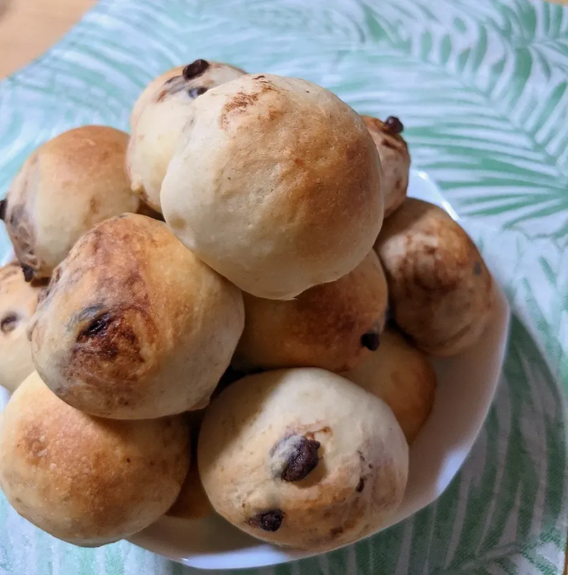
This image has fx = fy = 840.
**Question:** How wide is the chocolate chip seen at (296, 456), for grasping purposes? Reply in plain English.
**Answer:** The chocolate chip seen at (296, 456): about 1.3 centimeters.

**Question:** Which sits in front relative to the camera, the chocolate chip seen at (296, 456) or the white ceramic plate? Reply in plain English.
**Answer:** the chocolate chip

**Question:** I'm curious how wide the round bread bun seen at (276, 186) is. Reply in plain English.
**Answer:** Approximately 6.3 centimeters.

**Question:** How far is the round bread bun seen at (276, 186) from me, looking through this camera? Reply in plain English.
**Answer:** Its depth is about 22.6 centimeters.

